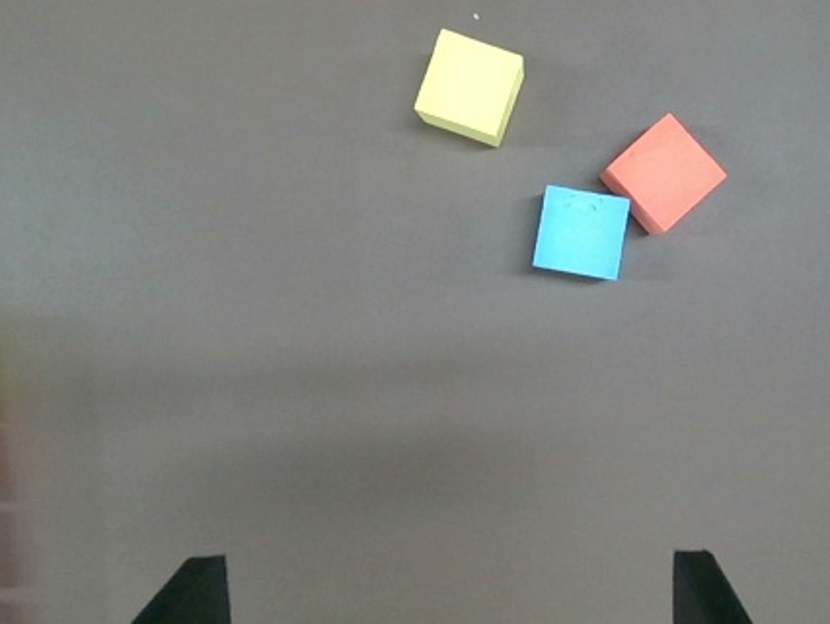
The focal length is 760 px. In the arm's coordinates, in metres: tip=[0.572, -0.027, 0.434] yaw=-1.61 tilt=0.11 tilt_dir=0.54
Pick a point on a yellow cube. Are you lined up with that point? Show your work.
Yellow cube: pixel (472, 78)
Going straight down, the gripper lands at: (515, 351)
Offset right in the image ≈ -0.026 m
Offset up in the image ≈ 0.201 m
Image right, in the arm's axes = (cos(yaw), sin(yaw)) = (cos(-1.61), sin(-1.61)) = (-0.039, -0.999)
Image up, in the arm's axes = (-sin(yaw), cos(yaw)) = (0.999, -0.039)
Move = offset right · image right + offset up · image up = -0.026 · (-0.039, -0.999) + 0.201 · (0.999, -0.039) = (0.202, 0.018) m
Target = tip + move = (0.572, -0.027) + (0.202, 0.018) = (0.774, -0.009) m
Distance to move = √(0.202² + 0.018²) = 0.203 m
Lined up (within 0.02 m)? 0.203 ≥ 0.02, so no
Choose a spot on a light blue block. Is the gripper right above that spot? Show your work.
Light blue block: pixel (581, 234)
Going straight down, the gripper lands at: (515, 351)
Offset right in the image ≈ 0.051 m
Offset up in the image ≈ 0.089 m
Image right, in the arm's axes = (cos(yaw), sin(yaw)) = (cos(-1.61), sin(-1.61)) = (-0.039, -0.999)
Image up, in the arm's axes = (-sin(yaw), cos(yaw)) = (0.999, -0.039)
Move = offset right · image right + offset up · image up = 0.051 · (-0.039, -0.999) + 0.089 · (0.999, -0.039) = (0.087, -0.054) m
Target = tip + move = (0.572, -0.027) + (0.087, -0.054) = (0.659, -0.081) m
Distance to move = √(0.087² + (-0.054)²) = 0.102 m
Lined up (within 0.02 m)? 0.102 ≥ 0.02, so no
